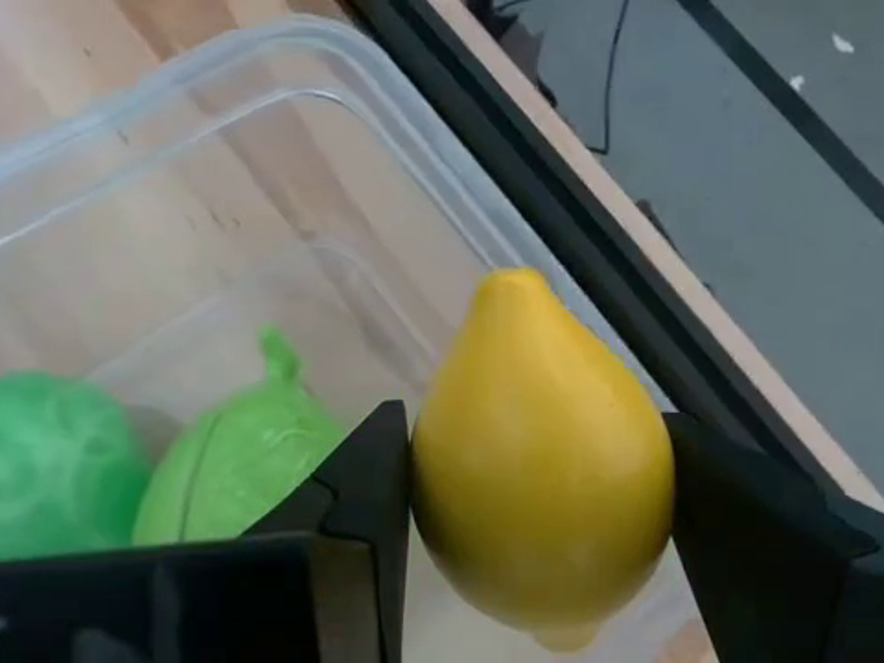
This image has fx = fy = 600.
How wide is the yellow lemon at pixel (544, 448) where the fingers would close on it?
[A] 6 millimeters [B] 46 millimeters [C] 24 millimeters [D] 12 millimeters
B
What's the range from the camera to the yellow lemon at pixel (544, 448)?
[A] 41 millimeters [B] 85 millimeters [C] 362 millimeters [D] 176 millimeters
B
